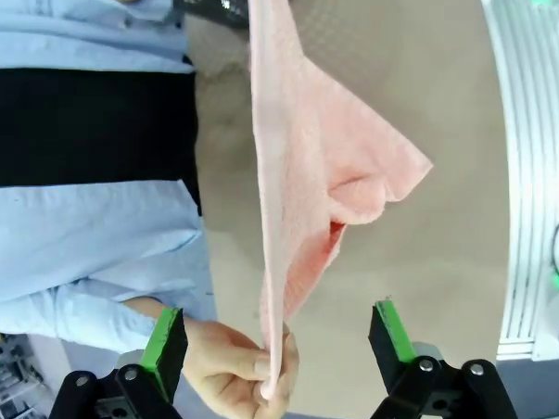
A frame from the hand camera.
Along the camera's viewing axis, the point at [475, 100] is 47cm out.
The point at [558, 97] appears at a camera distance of 51cm.
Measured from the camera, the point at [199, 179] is 69cm away.
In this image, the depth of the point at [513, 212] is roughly 59cm.
